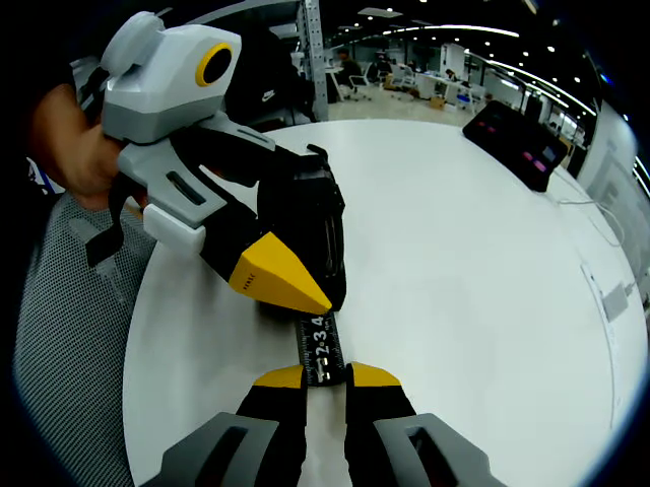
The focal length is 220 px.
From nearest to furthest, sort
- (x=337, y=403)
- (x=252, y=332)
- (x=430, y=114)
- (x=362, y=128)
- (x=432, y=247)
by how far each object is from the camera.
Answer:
(x=337, y=403) → (x=252, y=332) → (x=432, y=247) → (x=362, y=128) → (x=430, y=114)

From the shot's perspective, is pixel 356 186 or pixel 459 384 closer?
pixel 459 384

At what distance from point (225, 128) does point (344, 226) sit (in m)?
0.139

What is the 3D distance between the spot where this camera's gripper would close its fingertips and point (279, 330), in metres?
0.047

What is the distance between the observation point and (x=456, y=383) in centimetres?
11.0

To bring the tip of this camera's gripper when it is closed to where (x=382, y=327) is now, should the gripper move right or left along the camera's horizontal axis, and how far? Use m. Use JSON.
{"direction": "right", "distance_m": 0.035}

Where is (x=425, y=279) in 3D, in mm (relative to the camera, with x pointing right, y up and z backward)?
(79, -18, -163)

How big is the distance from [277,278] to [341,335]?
0.248 feet

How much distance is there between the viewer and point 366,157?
0.287 m

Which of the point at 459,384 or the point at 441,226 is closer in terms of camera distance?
the point at 459,384

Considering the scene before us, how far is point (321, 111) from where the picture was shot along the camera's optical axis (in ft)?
2.609

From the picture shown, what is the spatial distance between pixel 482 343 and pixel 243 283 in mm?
168

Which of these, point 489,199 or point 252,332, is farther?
point 489,199

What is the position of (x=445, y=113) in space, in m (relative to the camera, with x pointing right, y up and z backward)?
(1.854, 2.284, -2.448)

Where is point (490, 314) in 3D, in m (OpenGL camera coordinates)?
(0.133, -0.046, -0.135)

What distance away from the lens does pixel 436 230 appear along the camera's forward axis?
0.628 feet

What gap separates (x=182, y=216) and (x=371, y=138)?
13.85 inches

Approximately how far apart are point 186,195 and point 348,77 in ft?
14.287

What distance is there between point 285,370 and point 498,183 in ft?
1.158

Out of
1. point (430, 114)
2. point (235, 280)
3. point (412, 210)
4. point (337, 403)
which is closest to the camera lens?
point (235, 280)

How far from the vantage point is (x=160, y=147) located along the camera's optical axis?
8.1 cm

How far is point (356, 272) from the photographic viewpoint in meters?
0.173

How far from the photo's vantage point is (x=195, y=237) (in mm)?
78

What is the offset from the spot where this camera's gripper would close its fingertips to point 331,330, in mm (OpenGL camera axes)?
(-2, 15, -7)

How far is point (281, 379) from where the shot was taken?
0.083 metres

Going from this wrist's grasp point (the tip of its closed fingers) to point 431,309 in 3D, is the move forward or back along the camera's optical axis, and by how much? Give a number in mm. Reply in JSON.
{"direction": "forward", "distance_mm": 21}

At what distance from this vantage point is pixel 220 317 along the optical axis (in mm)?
157
